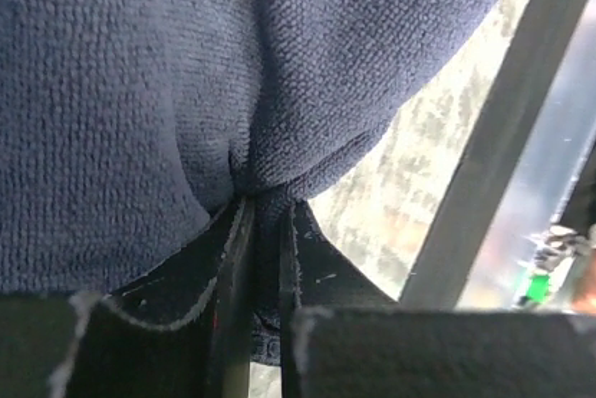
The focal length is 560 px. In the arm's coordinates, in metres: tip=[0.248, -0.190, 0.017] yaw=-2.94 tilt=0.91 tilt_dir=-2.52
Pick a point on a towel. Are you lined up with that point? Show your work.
Towel: pixel (134, 6)
Spot straight below the gripper: (248, 186)
Error right in the picture ~ -0.039 m
Error up in the picture ~ 0.065 m
Picture right, in the arm's axes = (cos(yaw), sin(yaw)) = (cos(-2.94), sin(-2.94)) = (-0.980, -0.200)
Picture up, in the arm's axes = (-sin(yaw), cos(yaw)) = (0.200, -0.980)
Move = error right * picture right + error up * picture up = -0.039 * (-0.980, -0.200) + 0.065 * (0.200, -0.980) = (0.051, -0.056) m
Target = tip + move = (0.248, -0.190) + (0.051, -0.056) = (0.299, -0.246) m
Distance to move = sqrt(0.051**2 + (-0.056)**2) = 0.076 m
Lined up (within 0.02 m)? 0.076 >= 0.02, so no
